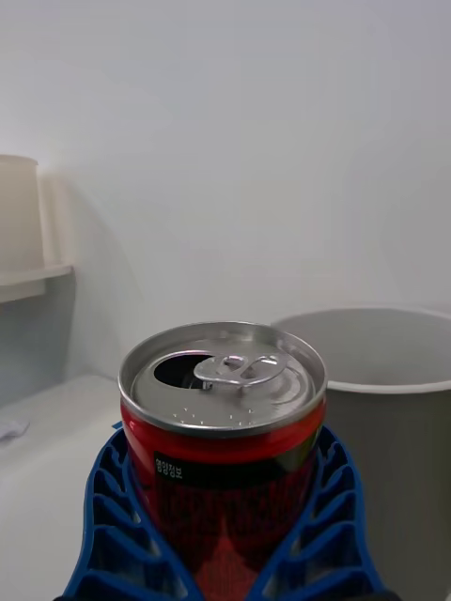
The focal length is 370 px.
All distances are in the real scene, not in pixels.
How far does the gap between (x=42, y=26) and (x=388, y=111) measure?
2.341 feet

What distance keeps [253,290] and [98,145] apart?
0.423 meters

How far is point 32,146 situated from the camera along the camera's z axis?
83.5 centimetres

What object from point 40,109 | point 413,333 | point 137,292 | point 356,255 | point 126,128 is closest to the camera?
point 413,333

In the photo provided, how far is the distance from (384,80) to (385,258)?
175 mm

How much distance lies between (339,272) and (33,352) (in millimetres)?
962

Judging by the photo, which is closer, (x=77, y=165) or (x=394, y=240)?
(x=394, y=240)

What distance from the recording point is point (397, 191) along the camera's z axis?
0.370 m

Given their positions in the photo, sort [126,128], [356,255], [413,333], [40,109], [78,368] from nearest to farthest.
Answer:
[413,333], [356,255], [126,128], [40,109], [78,368]

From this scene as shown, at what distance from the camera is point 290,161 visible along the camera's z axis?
0.440 m

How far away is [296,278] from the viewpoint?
0.472 metres

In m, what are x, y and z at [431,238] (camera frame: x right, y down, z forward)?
(0.204, -0.061, 0.360)

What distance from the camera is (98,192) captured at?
721 mm

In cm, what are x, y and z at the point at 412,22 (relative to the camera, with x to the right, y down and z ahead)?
(17.0, -25.3, 33.0)

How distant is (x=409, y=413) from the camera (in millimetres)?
243

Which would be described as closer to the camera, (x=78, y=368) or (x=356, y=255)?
(x=356, y=255)

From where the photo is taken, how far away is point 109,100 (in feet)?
2.085

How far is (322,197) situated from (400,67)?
140 millimetres

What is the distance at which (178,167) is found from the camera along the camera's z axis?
0.567 metres

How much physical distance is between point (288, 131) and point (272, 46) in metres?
0.096

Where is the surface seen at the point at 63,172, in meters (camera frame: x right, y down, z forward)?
(-0.342, -0.274, 0.778)

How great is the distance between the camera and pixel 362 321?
1.344 ft
